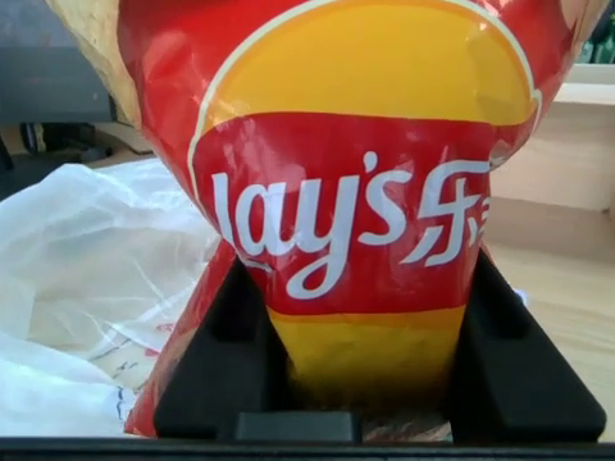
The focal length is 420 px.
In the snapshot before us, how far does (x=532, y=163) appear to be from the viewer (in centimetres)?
51.8

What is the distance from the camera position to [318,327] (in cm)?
7.5

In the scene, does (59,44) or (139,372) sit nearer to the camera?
(139,372)

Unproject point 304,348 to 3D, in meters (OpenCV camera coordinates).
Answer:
(-0.001, 0.022, 0.078)

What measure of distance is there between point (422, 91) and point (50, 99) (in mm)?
686

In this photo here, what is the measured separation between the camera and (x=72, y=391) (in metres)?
0.290

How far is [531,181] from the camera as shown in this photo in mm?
530

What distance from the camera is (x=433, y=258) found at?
7.1cm

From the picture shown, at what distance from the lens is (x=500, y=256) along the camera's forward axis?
1.399 ft

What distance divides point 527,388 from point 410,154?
0.043m

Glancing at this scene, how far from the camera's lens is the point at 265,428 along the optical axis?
0.203ft

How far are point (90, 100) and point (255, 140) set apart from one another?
0.634 meters

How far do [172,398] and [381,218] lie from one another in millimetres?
45

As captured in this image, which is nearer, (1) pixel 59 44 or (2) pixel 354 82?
(2) pixel 354 82

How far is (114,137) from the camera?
0.781m

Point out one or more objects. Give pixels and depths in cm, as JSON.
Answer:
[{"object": "chip bag", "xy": [356, 192], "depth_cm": 6.6}]

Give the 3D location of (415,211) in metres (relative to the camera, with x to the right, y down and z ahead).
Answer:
(0.017, -0.003, 0.067)

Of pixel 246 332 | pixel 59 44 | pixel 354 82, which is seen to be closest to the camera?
pixel 354 82
